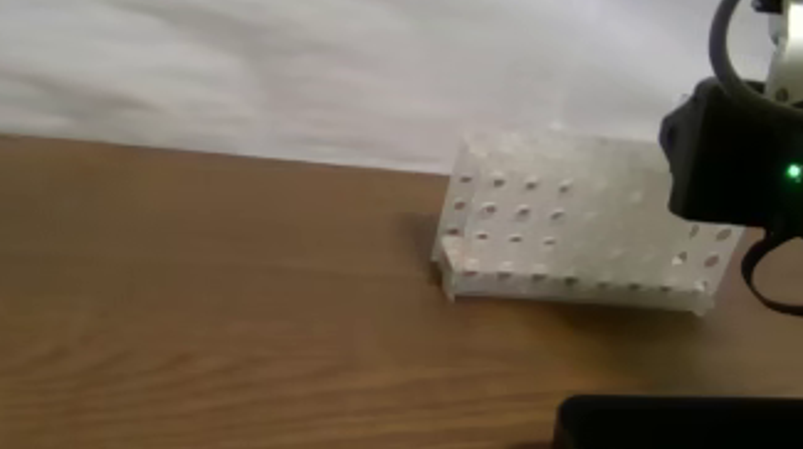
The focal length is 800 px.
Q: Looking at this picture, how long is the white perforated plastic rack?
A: I'd put the white perforated plastic rack at 186 millimeters.
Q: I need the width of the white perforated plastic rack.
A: Somewhere near 104 millimeters.
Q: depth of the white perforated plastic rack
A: Its depth is about 490 millimeters.
